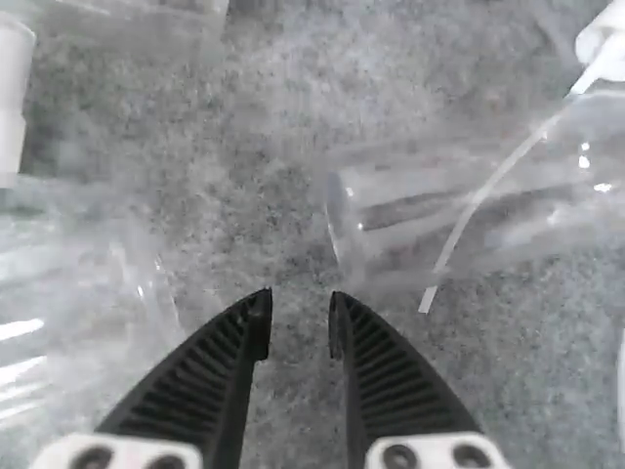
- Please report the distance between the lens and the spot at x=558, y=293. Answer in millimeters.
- 147 mm
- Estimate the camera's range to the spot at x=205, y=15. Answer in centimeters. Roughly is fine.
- 14 cm
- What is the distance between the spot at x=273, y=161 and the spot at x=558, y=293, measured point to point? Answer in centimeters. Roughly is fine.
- 10 cm
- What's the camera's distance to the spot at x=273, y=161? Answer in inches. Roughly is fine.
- 6 in
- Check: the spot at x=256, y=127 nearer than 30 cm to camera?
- Yes
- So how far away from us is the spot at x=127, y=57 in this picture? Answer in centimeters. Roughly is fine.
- 14 cm
